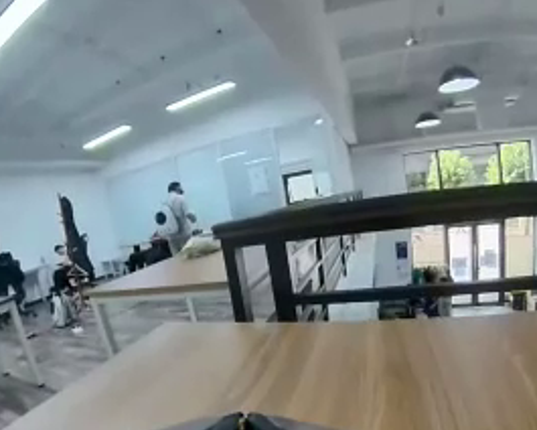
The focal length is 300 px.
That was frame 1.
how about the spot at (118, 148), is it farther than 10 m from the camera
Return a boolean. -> false
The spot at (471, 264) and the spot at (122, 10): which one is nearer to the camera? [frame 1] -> the spot at (122, 10)
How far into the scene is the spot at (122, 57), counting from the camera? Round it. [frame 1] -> 4.3 m
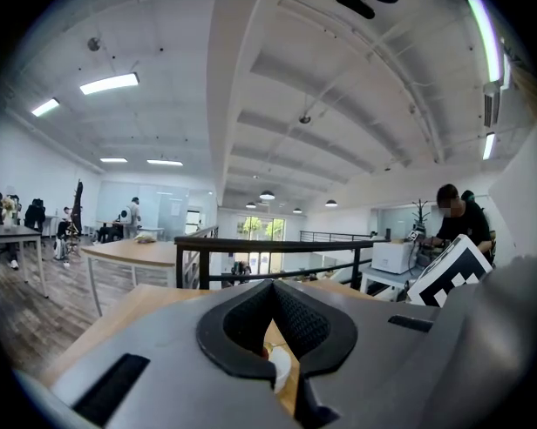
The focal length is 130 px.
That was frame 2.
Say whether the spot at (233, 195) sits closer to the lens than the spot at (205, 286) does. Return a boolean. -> false
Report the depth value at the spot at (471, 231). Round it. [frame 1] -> 6.3 m
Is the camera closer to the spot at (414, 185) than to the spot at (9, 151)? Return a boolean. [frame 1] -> false
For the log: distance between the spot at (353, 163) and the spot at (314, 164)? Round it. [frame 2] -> 1.5 m
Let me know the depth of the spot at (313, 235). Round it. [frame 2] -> 6.6 m
